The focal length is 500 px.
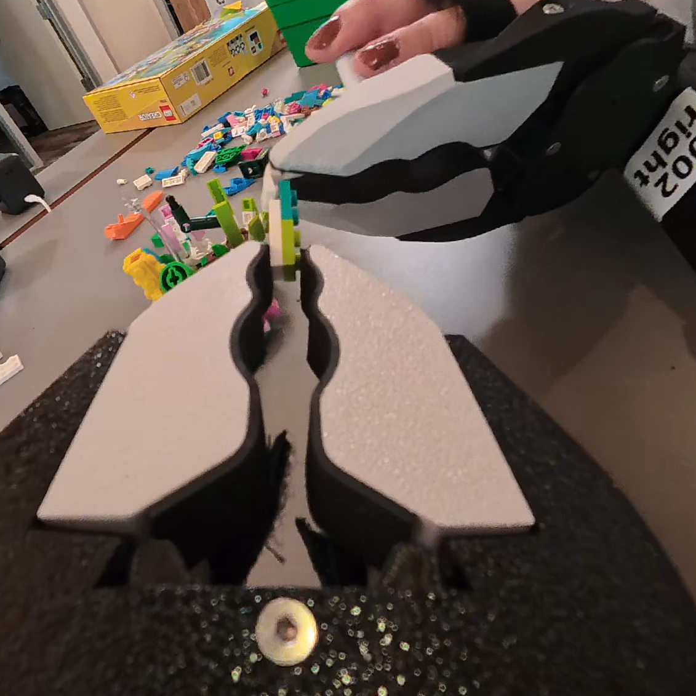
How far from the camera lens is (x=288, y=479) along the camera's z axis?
7.54 inches

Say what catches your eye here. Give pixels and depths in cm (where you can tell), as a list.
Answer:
- partly built model (182, 253)
- yellow box (182, 74): 56.0 cm
- grey table (10, 336): 32.8 cm

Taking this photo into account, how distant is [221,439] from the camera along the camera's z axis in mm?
74

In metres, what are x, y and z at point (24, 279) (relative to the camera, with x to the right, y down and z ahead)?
(-0.281, -0.060, 0.390)

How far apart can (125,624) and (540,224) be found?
0.809ft

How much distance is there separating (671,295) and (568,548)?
6.65 inches

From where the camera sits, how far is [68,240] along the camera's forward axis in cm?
42.4

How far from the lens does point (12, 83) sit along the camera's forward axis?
416.4cm

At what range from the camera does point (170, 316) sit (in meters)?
0.095

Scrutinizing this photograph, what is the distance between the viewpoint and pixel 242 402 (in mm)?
80

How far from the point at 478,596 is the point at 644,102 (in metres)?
0.193

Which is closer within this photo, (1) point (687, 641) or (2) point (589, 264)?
(1) point (687, 641)

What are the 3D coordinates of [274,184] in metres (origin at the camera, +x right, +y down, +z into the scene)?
(-0.023, -0.051, 0.145)

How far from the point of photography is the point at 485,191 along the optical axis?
190mm

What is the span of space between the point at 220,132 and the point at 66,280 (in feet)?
0.715

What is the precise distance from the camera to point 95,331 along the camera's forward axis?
30.1cm

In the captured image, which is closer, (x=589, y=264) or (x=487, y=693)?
(x=487, y=693)
